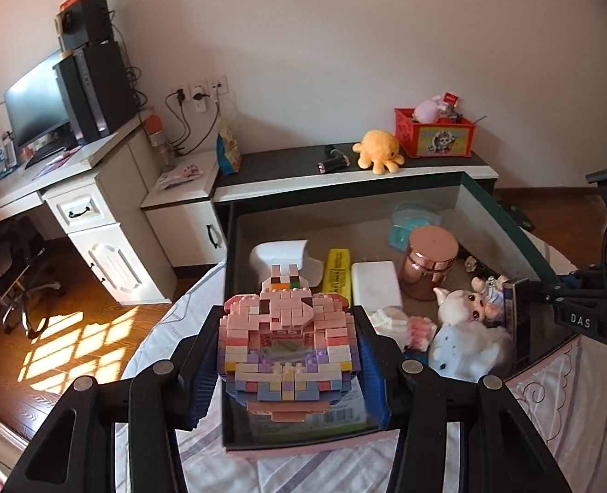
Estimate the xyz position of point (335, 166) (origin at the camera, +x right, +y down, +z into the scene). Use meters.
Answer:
(0.124, -0.301, 1.036)

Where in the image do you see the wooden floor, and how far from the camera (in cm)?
(60, 345), 96.4 cm

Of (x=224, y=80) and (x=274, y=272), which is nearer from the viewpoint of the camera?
(x=274, y=272)

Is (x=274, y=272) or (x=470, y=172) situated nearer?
(x=274, y=272)

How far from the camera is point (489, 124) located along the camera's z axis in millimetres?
1197

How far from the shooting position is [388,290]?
22.8cm

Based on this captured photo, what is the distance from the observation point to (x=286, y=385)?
0.281 ft

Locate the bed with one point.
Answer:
(314,484)

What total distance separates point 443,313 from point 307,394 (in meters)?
0.159

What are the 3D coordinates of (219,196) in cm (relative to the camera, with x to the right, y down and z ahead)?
(-31.0, -18.3, 100.5)

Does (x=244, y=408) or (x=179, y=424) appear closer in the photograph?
(x=179, y=424)

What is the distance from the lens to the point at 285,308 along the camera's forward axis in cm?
10.2

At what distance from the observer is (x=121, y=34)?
779mm

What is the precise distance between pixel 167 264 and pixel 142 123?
0.637 m

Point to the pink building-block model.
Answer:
(285,345)

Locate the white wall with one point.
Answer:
[337, 28]

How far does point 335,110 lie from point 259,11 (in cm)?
55.4

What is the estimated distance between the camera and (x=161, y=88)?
0.998 meters

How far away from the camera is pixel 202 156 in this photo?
3.820 feet

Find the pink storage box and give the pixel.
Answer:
(383, 435)

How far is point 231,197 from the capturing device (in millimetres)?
992
